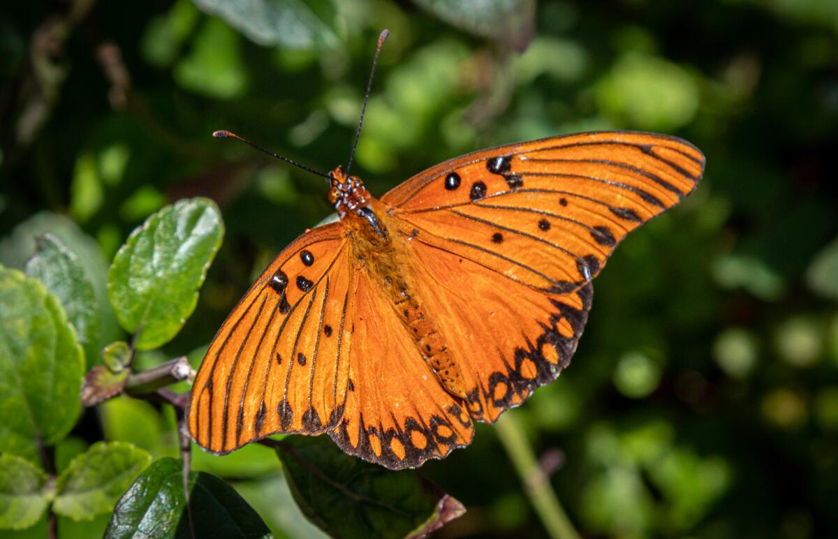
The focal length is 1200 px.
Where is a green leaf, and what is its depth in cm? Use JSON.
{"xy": [164, 270], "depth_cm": 15.5}
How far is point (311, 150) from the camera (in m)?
0.203
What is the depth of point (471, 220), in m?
0.164
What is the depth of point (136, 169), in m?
0.194
